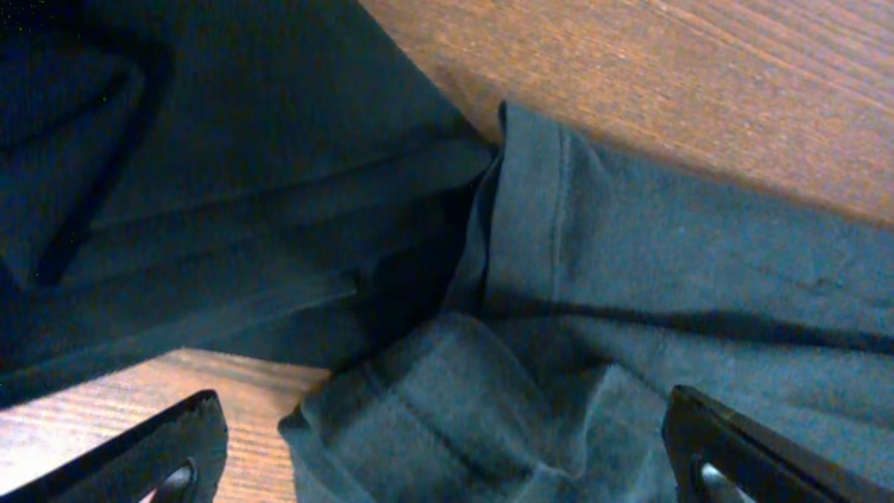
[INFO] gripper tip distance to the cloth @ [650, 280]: 96mm.
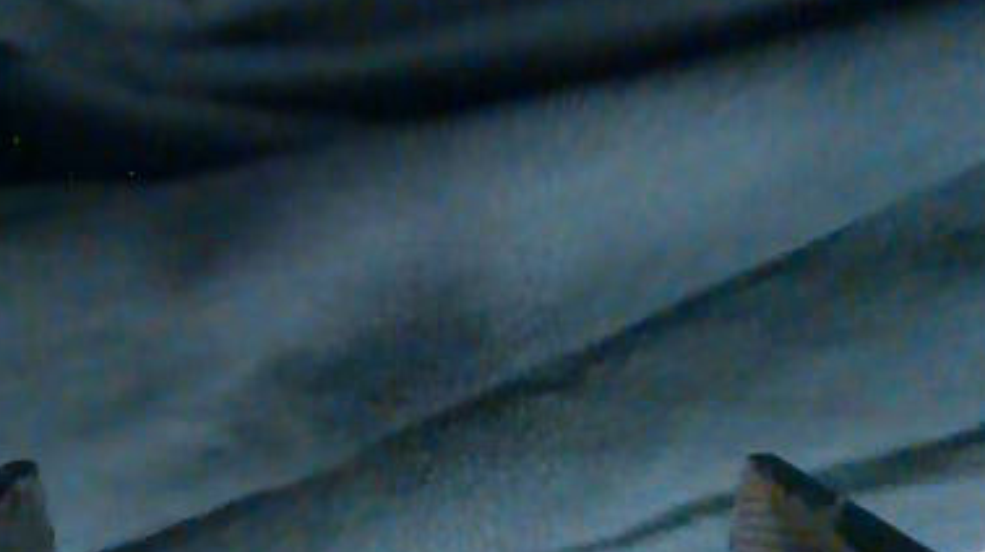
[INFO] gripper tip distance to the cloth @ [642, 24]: 90mm.
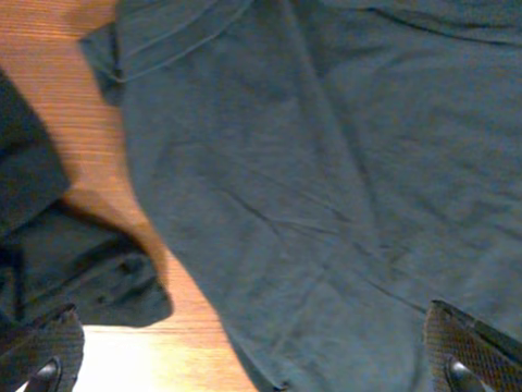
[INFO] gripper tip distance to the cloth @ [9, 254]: 292mm.
